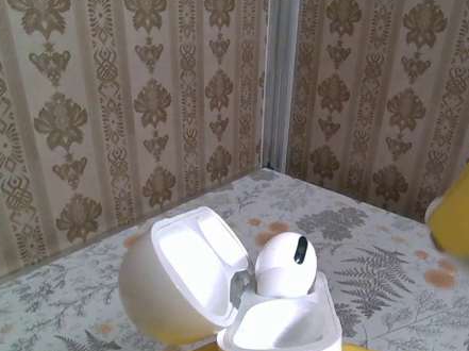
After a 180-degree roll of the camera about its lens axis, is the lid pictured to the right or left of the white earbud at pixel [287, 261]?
right

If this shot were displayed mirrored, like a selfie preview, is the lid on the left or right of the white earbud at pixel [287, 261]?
right

